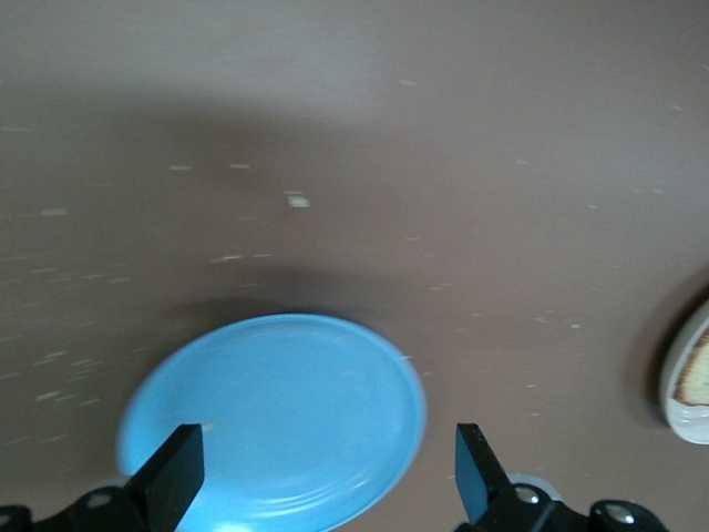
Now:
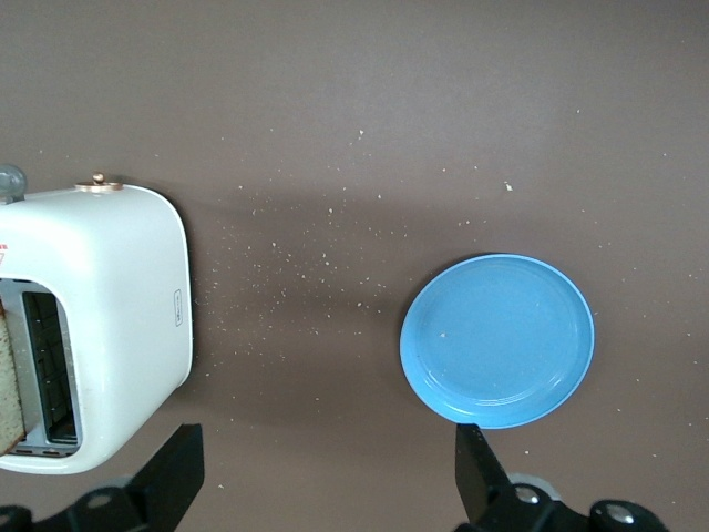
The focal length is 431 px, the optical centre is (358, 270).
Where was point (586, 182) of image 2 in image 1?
[417, 197]
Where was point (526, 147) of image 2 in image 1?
[326, 137]
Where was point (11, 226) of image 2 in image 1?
out of view
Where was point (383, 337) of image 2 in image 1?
[106, 436]
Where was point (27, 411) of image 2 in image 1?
out of view
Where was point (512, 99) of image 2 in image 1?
[298, 47]
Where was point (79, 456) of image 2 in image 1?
out of view
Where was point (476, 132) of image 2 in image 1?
[237, 102]
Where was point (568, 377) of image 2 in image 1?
[389, 461]
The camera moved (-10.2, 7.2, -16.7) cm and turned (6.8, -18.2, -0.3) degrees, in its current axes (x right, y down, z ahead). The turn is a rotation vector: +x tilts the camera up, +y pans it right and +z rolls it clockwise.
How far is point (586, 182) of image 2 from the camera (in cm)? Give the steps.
In image 1: (417, 197)
Lens distortion: small
Corrected for the turn = (417, 197) rotated by (-6.8, 18.2, 0.3) degrees = (567, 245)
Parallax in y = 245 − 182 = 63 px
Pixels from centre = 245 − 270 = -25 px
Depth = (focal length × move down − pixels from centre × move ahead) ÷ parallax = (431 × 7.2 − (-25) × (-16.7)) ÷ 63 = (3103.2 − 417.5) ÷ 63 = 2685.7 ÷ 63 = 42.6 cm
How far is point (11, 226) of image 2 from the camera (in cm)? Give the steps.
In image 1: out of view, so can't triangulate
Depth by eye ≈ 29.1 cm
